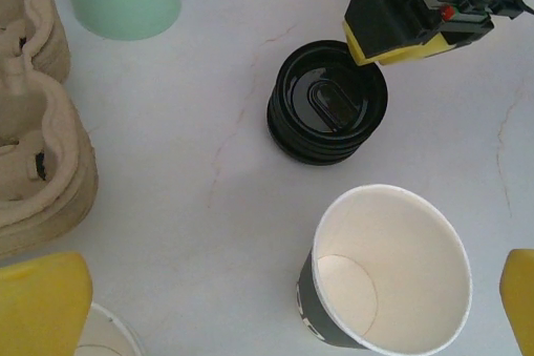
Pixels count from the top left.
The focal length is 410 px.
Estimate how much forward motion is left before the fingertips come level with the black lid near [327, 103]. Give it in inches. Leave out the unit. 9.7
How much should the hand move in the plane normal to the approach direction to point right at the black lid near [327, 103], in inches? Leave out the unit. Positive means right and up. [1.2, -2.6]
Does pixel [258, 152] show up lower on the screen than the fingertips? no
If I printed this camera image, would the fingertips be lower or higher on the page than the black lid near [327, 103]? lower
